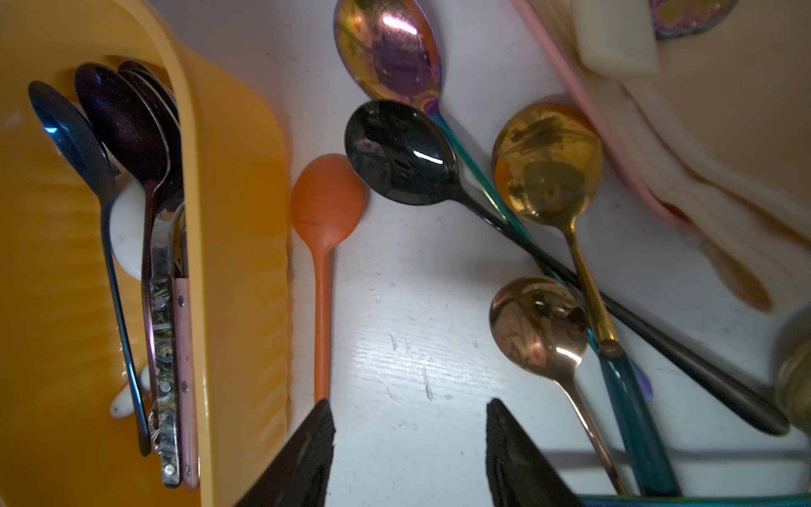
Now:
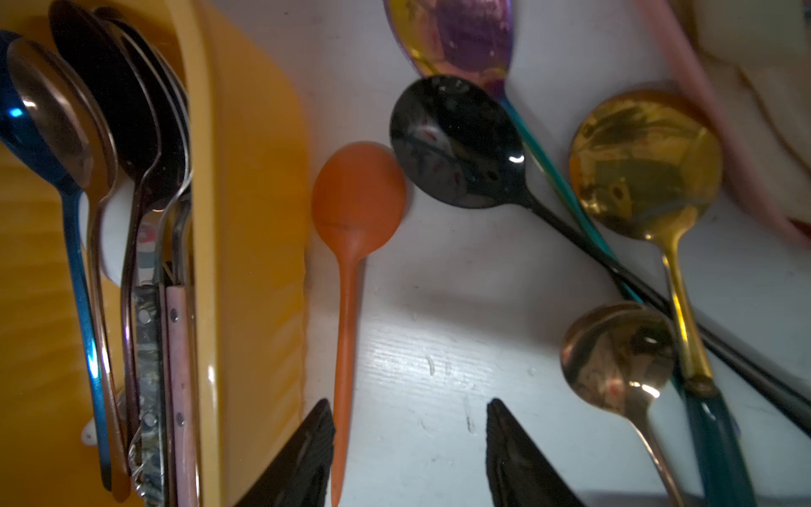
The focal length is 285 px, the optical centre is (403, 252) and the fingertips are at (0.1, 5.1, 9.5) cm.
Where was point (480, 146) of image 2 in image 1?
[412, 153]
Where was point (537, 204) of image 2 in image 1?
[469, 200]
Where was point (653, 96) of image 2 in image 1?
[553, 107]
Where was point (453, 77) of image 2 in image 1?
[386, 100]
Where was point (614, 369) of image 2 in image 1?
[534, 335]
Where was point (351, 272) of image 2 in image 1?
[323, 261]
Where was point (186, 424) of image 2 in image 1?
[189, 391]
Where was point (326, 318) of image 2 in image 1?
[306, 303]
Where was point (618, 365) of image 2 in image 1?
[536, 330]
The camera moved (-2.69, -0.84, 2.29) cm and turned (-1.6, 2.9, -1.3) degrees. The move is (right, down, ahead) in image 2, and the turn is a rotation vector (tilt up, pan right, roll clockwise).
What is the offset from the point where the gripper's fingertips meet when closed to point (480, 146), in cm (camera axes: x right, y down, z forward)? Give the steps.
Same point in image 1: (412, 153)
Lens distortion: small
With the camera's turn undone = (412, 153) rotated by (1.6, -2.9, 1.3) degrees = (400, 144)
Shift in x = 400 - 480 = -80 px
Pixels from centre = 400 - 403 = -3 px
Depth = (focal length * move right - pixels from centre * move ahead) / shift = (285 * (-2.69) - (-3) * 2.29) / (-80) = (-766.65 - (-6.87)) / (-80) = -759.78 / (-80) = 9.5 cm
Right of the camera: about 2.6 cm
Down from the camera: about -3.3 cm
Offset = (right, down, depth) - fingertips = (2.6, -3.3, 9.5) - (0.1, 5.1, 9.5) = (2.5, -8.4, 0.0) cm
Would the fingertips close on that exact spot? no
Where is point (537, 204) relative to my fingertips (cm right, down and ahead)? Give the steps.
Same point in image 1: (469, 200)
Lens distortion: small
With the camera's turn undone = (469, 200) rotated by (1.6, -2.9, 1.3) degrees = (456, 194)
Shift in x = 456 - 537 = -81 px
Pixels from centre = 456 - 403 = 53 px
Depth = (focal length * move right - pixels from centre * move ahead) / shift = (285 * (-2.69) - 53 * 2.29) / (-81) = (-766.65 - 121.37) / (-81) = -888.02 / (-81) = 11.0 cm
Right of the camera: about 5.2 cm
Down from the camera: about -1.7 cm
Offset = (right, down, depth) - fingertips = (5.2, -1.7, 11.0) - (0.1, 5.1, 9.5) = (5.1, -6.8, 1.5) cm
Would the fingertips close on that exact spot? no
